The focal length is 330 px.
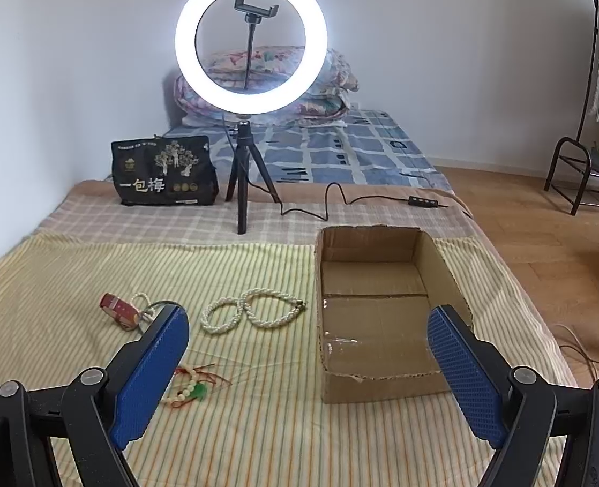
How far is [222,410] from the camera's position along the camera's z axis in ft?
1.019

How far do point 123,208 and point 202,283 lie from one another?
33.5 cm

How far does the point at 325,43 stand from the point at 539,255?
1.184m

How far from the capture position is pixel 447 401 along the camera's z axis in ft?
1.015

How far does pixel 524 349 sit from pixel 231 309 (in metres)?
0.410

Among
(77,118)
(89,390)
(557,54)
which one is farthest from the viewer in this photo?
(557,54)

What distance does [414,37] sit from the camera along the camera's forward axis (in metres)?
1.428

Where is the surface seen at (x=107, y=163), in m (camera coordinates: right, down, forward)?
(-0.589, -0.232, 0.865)

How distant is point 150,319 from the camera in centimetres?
40.4

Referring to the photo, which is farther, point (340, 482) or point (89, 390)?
point (340, 482)

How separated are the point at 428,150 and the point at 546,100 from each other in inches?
36.07

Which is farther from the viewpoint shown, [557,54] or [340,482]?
[557,54]

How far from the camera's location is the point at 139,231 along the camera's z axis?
58.5cm

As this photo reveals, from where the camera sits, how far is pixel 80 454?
46mm

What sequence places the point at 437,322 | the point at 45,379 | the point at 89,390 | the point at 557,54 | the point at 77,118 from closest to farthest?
1. the point at 89,390
2. the point at 437,322
3. the point at 45,379
4. the point at 77,118
5. the point at 557,54

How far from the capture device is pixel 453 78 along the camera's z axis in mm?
1534

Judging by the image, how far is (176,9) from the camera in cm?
109.0

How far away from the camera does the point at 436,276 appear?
1.416ft

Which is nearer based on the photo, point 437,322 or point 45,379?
point 437,322

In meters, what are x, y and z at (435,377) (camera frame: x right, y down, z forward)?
(0.132, 0.134, 0.284)

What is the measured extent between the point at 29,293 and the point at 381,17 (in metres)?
1.817

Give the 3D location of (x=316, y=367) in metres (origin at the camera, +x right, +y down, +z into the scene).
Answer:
(0.019, 0.143, 0.360)

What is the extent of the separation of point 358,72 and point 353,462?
5.727 ft
